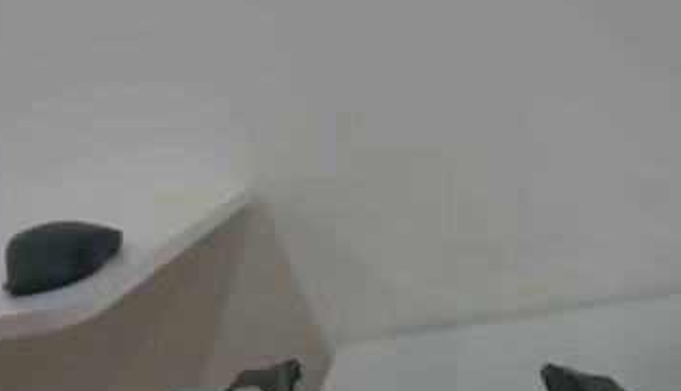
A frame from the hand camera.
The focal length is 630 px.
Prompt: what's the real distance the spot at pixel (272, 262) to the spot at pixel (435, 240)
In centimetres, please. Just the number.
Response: 19.6

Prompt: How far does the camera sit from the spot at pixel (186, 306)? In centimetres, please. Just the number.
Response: 78.7

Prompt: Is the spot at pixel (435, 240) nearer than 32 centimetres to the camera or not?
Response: nope

